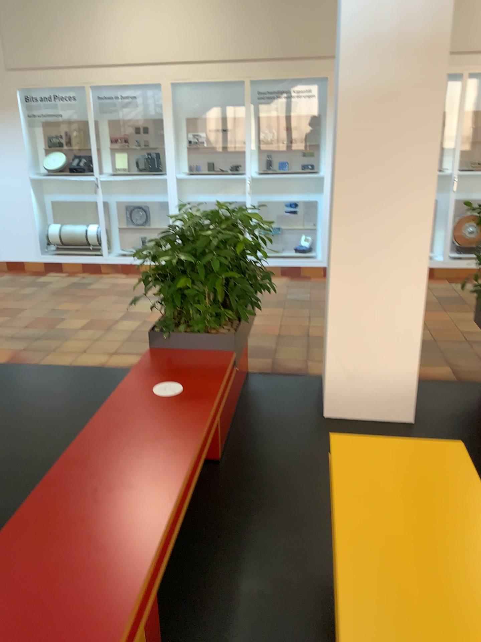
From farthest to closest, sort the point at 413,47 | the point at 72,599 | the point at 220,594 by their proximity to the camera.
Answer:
the point at 413,47 → the point at 220,594 → the point at 72,599

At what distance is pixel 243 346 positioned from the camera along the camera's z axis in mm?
3246

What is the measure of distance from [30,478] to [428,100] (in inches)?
103

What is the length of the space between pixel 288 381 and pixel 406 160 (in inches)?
64.7

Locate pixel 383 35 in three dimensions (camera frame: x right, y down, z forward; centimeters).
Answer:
(66, -128, 244)

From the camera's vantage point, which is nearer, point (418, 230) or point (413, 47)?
point (413, 47)

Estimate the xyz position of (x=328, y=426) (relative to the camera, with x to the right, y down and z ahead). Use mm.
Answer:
(503, 637, 3025)

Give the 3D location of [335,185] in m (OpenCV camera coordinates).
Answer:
(0.49, -0.65, 2.70)

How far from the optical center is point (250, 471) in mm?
2627

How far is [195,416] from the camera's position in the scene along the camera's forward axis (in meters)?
2.28

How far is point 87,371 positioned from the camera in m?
3.80

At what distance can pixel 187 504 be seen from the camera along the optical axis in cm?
237

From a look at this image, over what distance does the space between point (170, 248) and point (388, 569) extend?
2011mm

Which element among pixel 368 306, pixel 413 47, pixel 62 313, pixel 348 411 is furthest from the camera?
pixel 62 313

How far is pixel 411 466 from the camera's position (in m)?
1.88

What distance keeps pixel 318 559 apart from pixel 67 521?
996 millimetres

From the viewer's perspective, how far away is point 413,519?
1635 mm

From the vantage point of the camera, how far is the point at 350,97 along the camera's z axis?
255 cm

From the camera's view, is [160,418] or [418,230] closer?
[160,418]

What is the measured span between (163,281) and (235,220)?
56 cm

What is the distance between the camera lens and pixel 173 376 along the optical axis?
265 cm

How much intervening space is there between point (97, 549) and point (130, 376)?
3.83 feet

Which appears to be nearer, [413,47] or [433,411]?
[413,47]
